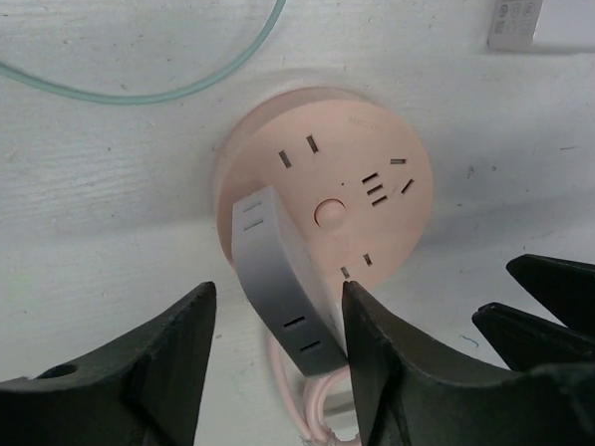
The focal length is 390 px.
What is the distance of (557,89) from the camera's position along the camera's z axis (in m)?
0.202

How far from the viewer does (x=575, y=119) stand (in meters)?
0.213

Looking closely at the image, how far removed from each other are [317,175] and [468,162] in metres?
0.099

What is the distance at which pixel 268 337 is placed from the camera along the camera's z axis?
234 millimetres

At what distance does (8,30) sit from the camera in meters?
0.141

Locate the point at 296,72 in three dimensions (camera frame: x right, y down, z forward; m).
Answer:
(0.000, -0.066, 0.169)

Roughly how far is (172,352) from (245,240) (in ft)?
0.130

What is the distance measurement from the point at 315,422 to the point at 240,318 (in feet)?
0.317

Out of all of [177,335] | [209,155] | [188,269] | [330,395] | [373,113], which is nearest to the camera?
[177,335]

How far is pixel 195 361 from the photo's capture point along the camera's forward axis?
0.381ft

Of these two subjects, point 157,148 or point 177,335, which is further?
point 157,148

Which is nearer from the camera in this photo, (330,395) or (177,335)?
(177,335)

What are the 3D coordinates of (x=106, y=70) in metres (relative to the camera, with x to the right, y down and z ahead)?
(-0.076, -0.061, 0.153)

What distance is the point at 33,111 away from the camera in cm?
15.4

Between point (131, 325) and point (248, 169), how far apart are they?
117 mm

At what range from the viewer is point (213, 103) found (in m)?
0.168

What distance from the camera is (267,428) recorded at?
0.271 m

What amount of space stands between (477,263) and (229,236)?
16.6 cm

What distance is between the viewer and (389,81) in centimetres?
18.0

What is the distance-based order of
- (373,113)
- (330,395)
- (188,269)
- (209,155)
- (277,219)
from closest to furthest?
(277,219) → (373,113) → (209,155) → (188,269) → (330,395)

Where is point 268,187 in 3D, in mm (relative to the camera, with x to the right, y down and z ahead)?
(-11, -13, 148)

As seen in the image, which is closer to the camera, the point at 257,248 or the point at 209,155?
the point at 257,248

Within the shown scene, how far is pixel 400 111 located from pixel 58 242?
0.173 metres
